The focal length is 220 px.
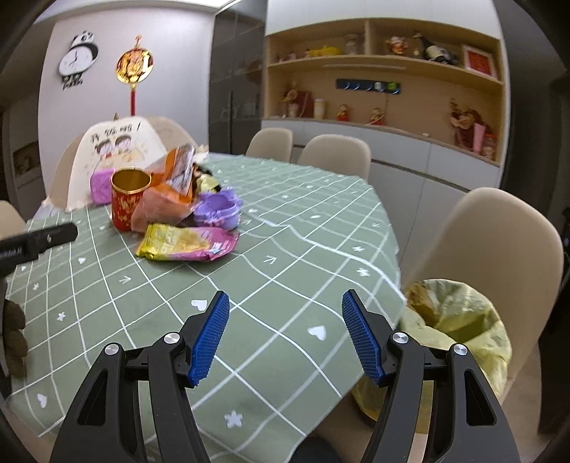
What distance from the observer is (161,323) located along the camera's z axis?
0.162 meters

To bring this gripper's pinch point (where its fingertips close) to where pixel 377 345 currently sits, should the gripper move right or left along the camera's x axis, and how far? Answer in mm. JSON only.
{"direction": "right", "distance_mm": 34}

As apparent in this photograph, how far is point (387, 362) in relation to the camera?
0.209 ft

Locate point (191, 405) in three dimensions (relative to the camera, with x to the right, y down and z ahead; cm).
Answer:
(-6.3, 11.1, 10.7)

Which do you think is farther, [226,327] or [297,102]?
[297,102]

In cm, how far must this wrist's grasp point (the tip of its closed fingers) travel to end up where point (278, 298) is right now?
7.8

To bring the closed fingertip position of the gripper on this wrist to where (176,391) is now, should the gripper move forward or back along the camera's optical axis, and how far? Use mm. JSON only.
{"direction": "back", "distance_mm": 81}

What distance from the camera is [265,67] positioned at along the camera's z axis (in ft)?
4.422

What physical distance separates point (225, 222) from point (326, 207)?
20.3cm

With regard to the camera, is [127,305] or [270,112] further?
[270,112]

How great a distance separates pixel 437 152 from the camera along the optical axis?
887mm

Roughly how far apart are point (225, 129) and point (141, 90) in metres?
0.965

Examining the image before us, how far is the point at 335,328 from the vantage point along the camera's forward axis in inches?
7.08

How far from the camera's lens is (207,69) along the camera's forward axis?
1.710m

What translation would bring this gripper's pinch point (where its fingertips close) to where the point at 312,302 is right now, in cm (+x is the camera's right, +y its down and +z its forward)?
(2.5, 2.3, 7.1)

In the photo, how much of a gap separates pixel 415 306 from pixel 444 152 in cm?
101.1

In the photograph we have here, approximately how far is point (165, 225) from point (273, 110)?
1665 millimetres

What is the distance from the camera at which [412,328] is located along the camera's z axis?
0.736 ft

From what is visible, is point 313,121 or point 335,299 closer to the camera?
point 335,299

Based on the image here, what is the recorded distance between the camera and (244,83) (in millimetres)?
1548

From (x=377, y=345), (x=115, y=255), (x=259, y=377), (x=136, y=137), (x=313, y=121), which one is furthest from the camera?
(x=313, y=121)

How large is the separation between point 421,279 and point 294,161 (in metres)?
1.139

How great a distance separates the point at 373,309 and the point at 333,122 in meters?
1.322

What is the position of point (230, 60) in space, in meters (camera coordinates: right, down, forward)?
(-0.513, -1.685, 1.515)

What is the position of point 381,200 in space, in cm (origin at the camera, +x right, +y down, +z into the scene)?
(56.7, -23.2, 120.0)

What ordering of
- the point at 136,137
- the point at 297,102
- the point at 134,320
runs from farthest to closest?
1. the point at 297,102
2. the point at 136,137
3. the point at 134,320

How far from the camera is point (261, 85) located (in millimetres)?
1445
